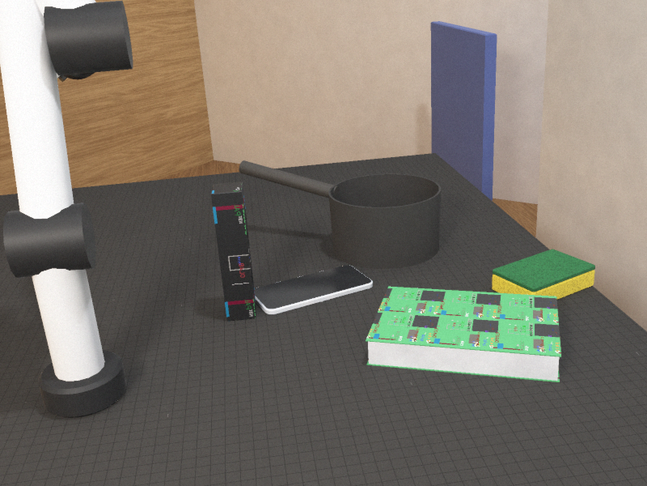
Query: Can you tell me whether the phone at column 310, row 289 or the book at column 467, row 333 is closer to the camera?
Result: book
Query: For this image, is the pot at column 374, row 226 less than 60 centimeters away from the camera? Return a boolean.
Result: False
Query: Depth check: is the box at column 234, row 250 in front of the spot at pixel column 44, row 231 from the camera's point of view? Return a boolean.
Result: False
Query: Quick sanity check: the spot at pixel column 506, row 286 more than 130 centimeters out from the camera? Return a boolean.
Result: False
